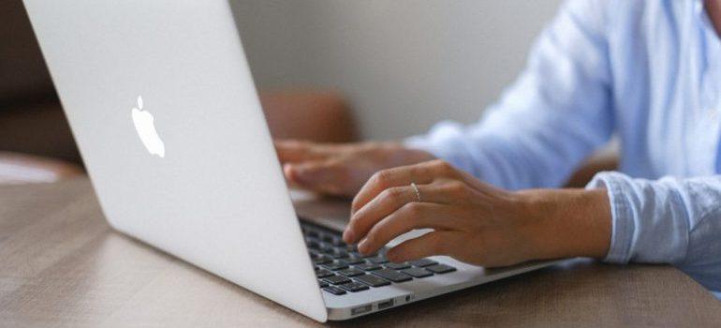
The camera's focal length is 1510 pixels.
real distance the shirt cuff at (617, 216) to the laptop keyboard at (359, 266) = 0.25 m
sensor-to-shirt cuff at (617, 216) distance = 1.42 m
lens-to-laptop keyboard distance = 1.39 m
